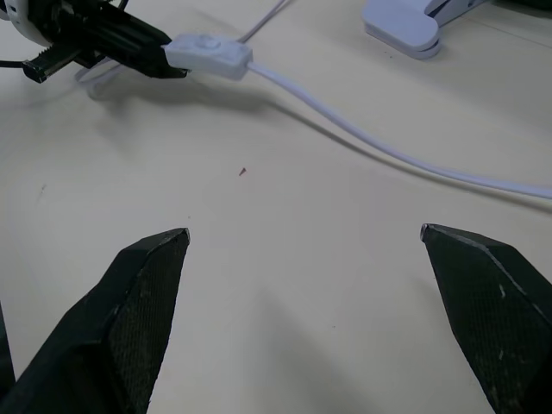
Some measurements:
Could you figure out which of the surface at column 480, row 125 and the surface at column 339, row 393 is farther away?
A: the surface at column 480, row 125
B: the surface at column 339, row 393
A
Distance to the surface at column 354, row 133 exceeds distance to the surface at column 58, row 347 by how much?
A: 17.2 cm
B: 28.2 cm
A
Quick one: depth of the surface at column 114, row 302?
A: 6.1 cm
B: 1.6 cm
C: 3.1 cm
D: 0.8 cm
A
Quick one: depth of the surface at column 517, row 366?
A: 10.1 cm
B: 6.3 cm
B
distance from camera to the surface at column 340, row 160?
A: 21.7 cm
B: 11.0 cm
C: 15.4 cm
A
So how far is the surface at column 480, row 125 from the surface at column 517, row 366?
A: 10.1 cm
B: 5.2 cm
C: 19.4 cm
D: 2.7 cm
C
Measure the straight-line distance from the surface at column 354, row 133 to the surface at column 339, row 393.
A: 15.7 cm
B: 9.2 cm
A
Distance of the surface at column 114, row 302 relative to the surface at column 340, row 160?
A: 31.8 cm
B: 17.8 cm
B
